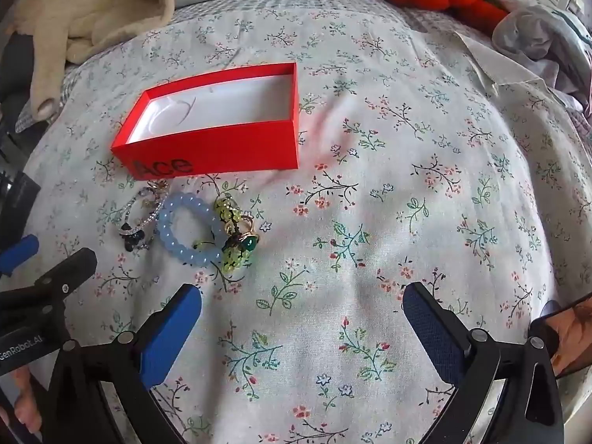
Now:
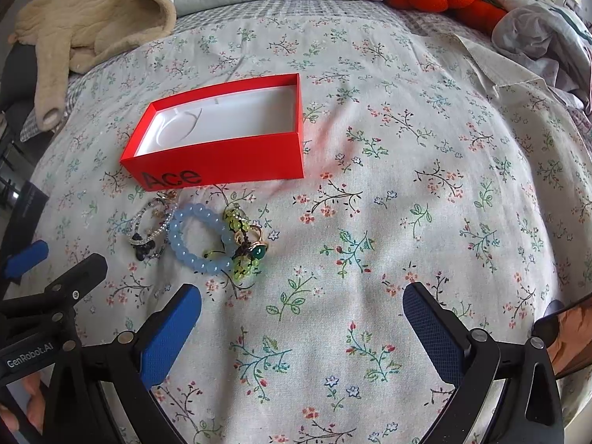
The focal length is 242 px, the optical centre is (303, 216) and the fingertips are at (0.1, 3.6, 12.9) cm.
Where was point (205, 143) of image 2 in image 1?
[197, 130]
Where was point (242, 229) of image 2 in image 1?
[232, 219]
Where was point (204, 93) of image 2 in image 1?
[199, 81]
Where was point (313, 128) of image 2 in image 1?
[308, 119]
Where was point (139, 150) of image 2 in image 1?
[130, 138]
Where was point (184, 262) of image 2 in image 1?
[172, 253]
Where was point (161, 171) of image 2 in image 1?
[153, 160]
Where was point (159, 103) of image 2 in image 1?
[153, 91]
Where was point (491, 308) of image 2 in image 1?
[488, 306]
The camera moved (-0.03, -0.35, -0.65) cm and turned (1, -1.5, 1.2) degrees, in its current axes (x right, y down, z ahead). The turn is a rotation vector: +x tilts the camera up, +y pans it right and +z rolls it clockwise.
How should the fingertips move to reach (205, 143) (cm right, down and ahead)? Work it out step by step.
Same point in image 1: (197, 130)
Lens distortion: too large to triangulate
Estimated depth ≈ 17.4 cm
Right of the camera ≈ -7.8 cm
Down from the camera ≈ -5.8 cm
From the fingertips = (right, down, depth) - fingertips = (-7.8, -5.8, 17.4) - (0.1, 3.6, 12.9) = (-7.9, -9.4, 4.5) cm
If I closed now, would that point be between the fingertips? no
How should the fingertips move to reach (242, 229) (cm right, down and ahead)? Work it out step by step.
Same point in image 1: (232, 219)
Lens distortion: small
With the camera's turn undone = (232, 219) rotated by (-1, 1.5, -1.2) degrees = (239, 225)
Disparity in y = 225 - 229 = -4 px, too small to triangulate
Estimated depth ≈ 18.8 cm
Right of the camera ≈ -4.9 cm
Down from the camera ≈ 1.0 cm
From the fingertips = (right, down, depth) - fingertips = (-4.9, 1.0, 18.8) - (0.1, 3.6, 12.9) = (-5.0, -2.6, 5.9) cm
If I closed now, would that point be between the fingertips? no
